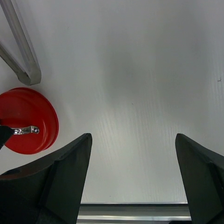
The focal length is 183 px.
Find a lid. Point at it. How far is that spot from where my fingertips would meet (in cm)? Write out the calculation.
Where the fingertips would meet: pixel (133, 137), depth ~ 14.9 cm
Lid: pixel (23, 121), depth ~ 26.8 cm
Ahead = object depth - fingertip depth = 26.8 - 14.9 = 11.9 cm
Right of the fingertips ~ -16.4 cm
Down from the fingertips ~ -0.9 cm
Total distance = sqrt(ahead**2 + right**2 + down**2) = sqrt(11.9**2 + (-16.4)**2 + (-0.9)**2) = 20.3 cm
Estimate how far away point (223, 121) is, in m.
0.24
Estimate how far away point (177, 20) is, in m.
0.22
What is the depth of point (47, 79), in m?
0.27
